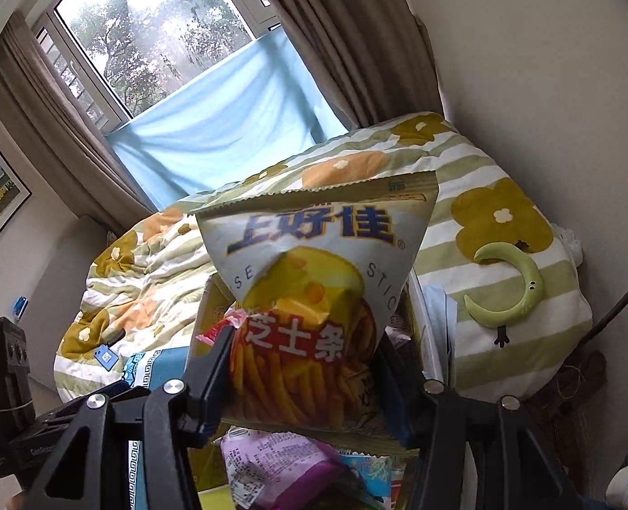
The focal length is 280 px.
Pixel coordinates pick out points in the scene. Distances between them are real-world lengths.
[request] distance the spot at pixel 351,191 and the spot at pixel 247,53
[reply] approx. 136.3 cm
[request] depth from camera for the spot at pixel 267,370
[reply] approx. 8.2 cm
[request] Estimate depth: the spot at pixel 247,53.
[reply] approx. 103.8 cm
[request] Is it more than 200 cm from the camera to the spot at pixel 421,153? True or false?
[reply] false
